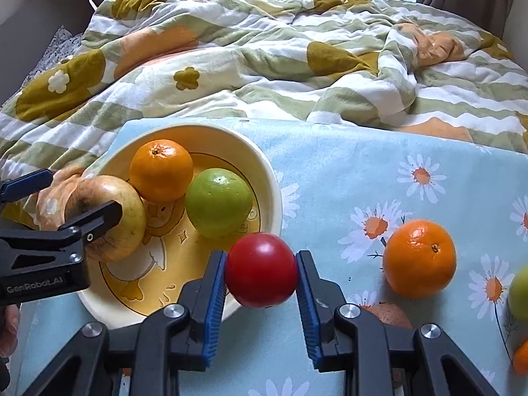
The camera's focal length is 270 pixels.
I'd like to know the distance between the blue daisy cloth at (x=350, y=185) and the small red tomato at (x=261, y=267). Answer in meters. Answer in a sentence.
The small red tomato at (x=261, y=267) lies at a distance from the blue daisy cloth at (x=350, y=185) of about 0.164 meters.
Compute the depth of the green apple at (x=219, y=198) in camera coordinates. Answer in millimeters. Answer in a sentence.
The green apple at (x=219, y=198) appears at a camera distance of 188 millimeters.
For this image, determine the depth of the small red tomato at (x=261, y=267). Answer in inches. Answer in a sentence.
The distance from the camera to the small red tomato at (x=261, y=267) is 3.9 inches.
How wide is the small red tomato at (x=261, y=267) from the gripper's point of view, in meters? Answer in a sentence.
The span of the small red tomato at (x=261, y=267) from edge to edge is 0.028 meters.
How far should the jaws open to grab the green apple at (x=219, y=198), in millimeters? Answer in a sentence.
The breadth of the green apple at (x=219, y=198) is about 48 millimeters.
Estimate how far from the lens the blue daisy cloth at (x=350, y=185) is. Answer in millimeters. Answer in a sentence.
The camera is separated from the blue daisy cloth at (x=350, y=185) by 238 millimeters.
